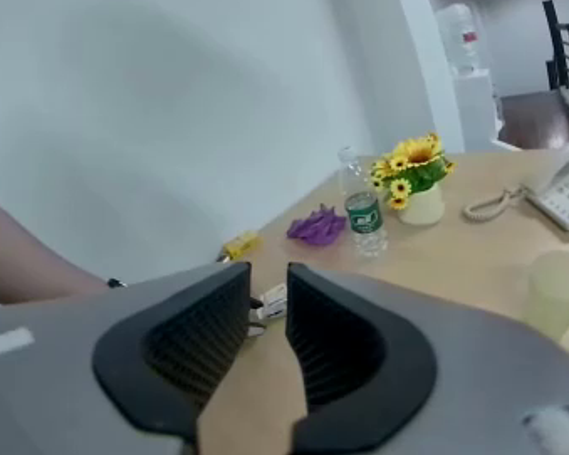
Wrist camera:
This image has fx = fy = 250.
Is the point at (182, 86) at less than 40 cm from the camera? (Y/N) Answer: N.
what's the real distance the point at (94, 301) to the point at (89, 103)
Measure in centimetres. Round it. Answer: 59
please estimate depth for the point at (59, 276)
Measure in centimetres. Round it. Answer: 31
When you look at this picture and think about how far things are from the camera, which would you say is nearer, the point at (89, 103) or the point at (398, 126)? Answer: point at (89, 103)
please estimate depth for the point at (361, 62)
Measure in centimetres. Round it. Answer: 97
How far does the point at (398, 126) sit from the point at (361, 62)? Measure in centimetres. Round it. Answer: 35
